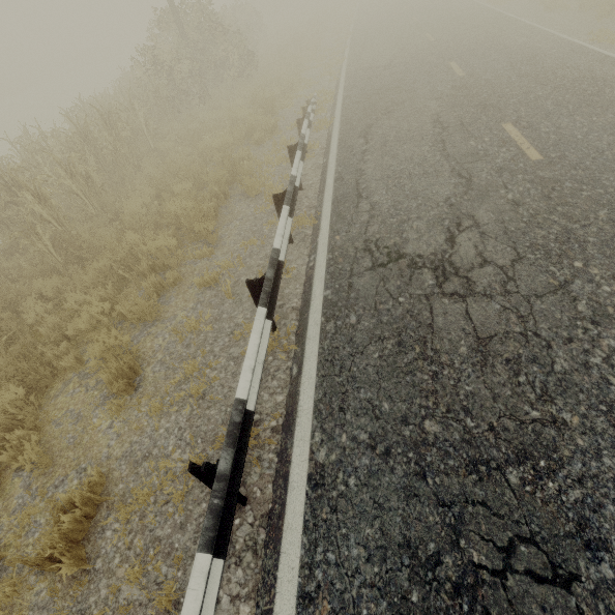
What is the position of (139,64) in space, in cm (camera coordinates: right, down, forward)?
(-673, -969, 1305)

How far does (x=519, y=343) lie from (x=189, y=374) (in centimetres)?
381

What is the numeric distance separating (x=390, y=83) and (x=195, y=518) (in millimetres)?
12541

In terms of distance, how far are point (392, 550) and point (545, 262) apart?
361 centimetres

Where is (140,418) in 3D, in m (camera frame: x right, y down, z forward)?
(-2.01, 1.33, 3.96)

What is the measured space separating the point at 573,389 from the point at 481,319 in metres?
1.03

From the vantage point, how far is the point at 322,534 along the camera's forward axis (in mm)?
2662

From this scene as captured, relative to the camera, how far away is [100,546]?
3076 millimetres

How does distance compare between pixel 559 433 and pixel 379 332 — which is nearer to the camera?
pixel 559 433

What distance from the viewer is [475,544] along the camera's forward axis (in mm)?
2397

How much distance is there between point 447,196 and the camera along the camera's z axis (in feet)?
18.0

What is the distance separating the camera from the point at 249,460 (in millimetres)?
3341

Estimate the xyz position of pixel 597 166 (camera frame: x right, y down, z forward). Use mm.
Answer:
(4539, -2212, 5224)

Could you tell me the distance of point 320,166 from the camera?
309 inches

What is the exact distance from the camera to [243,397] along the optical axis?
2709 millimetres

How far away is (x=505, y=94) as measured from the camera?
8.00m

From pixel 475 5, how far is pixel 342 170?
19037mm

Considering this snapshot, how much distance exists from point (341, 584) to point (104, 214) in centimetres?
873

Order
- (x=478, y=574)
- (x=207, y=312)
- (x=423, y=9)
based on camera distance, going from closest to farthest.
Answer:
(x=478, y=574)
(x=207, y=312)
(x=423, y=9)

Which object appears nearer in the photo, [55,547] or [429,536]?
[429,536]

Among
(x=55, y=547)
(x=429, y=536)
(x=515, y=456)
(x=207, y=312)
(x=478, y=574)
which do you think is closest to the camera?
(x=478, y=574)

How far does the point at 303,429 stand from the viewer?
3.31 metres

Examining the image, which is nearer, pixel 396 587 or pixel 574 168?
pixel 396 587
